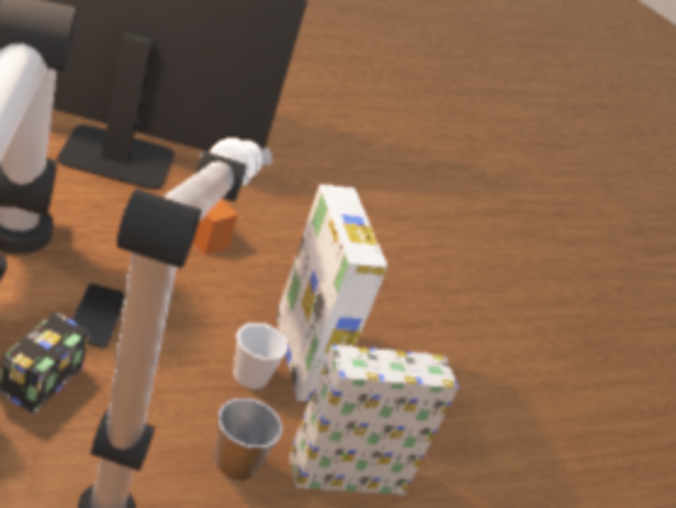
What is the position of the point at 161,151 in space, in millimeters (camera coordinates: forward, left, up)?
(1973, 370, 215)

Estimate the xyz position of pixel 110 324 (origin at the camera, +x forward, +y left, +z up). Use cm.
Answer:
(151.0, 36.6, -11.4)

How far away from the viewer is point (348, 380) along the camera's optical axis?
1.256 m

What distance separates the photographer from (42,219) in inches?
64.16

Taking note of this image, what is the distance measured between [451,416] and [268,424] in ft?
1.194

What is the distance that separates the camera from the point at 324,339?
4.732 ft

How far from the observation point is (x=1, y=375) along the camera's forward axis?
1314 millimetres

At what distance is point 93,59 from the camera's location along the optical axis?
1.796 metres

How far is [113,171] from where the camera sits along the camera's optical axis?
186.1cm

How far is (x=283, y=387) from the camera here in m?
1.529

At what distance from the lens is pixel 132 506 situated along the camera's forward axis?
3.982ft

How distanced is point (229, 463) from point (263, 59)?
0.800 metres

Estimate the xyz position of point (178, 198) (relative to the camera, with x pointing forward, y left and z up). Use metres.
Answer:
(0.918, 0.155, 0.055)

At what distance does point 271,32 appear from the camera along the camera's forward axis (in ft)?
5.749
